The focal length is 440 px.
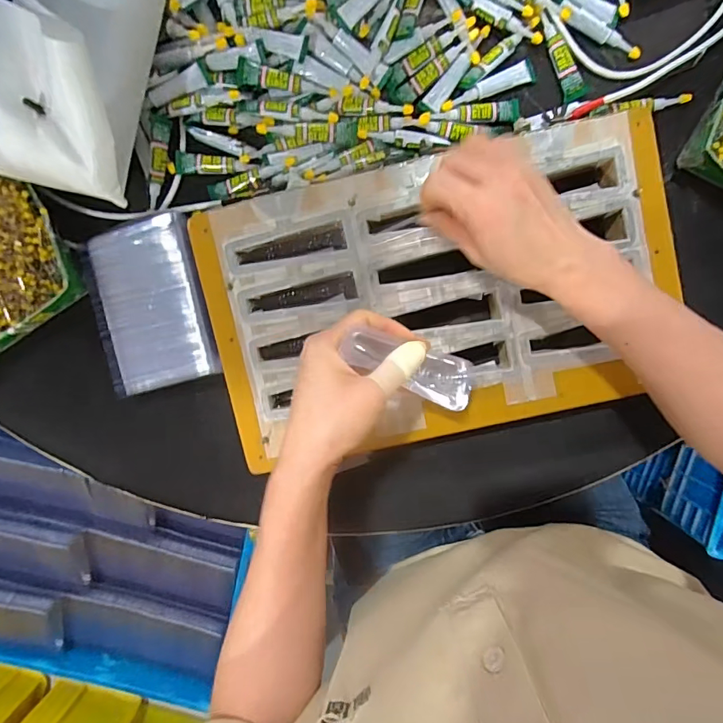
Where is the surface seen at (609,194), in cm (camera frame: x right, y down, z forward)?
(20.1, -13.5, 35.9)

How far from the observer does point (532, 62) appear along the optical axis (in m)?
0.39

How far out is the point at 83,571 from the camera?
0.63 metres

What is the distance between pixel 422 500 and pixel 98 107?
16.42 inches

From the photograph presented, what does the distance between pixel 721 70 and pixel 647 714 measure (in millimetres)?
469

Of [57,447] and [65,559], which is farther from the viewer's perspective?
[65,559]

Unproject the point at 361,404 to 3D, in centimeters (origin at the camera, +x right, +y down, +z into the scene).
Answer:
(0.0, 2.6, 27.4)

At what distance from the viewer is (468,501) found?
1.463 feet

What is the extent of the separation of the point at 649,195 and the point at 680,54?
0.13m

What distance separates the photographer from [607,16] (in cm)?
37.7

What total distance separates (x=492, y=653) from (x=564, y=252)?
0.773 feet

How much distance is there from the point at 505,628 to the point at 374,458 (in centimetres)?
21.5

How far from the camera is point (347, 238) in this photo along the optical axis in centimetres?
37.1

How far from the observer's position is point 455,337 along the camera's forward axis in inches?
14.68

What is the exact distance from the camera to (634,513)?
19.19 inches

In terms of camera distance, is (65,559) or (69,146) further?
(65,559)

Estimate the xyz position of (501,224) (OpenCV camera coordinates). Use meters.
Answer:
(0.091, -0.089, 0.289)

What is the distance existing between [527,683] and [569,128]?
377mm

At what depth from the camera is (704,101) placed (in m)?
0.38

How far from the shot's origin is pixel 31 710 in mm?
622

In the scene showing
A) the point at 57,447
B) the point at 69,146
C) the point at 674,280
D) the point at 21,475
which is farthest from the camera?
the point at 21,475

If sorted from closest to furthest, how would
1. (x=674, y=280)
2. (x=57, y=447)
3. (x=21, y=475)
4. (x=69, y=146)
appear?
(x=69, y=146) < (x=674, y=280) < (x=57, y=447) < (x=21, y=475)
